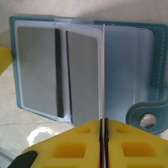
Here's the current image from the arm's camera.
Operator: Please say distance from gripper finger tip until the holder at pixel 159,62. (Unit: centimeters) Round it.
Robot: 7 centimeters
